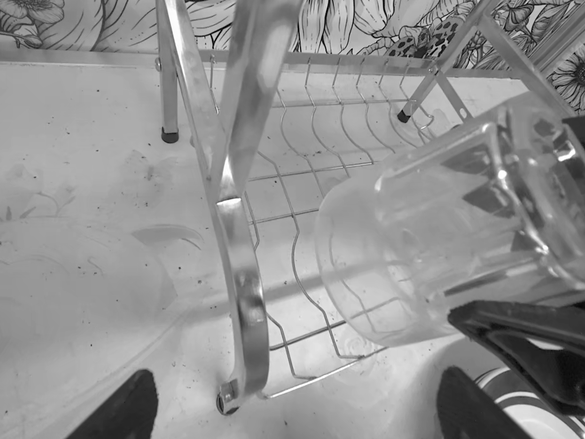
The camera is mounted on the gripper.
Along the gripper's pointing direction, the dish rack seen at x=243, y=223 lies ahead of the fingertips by 2.2 in.
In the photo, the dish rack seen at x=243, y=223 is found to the left of the gripper.
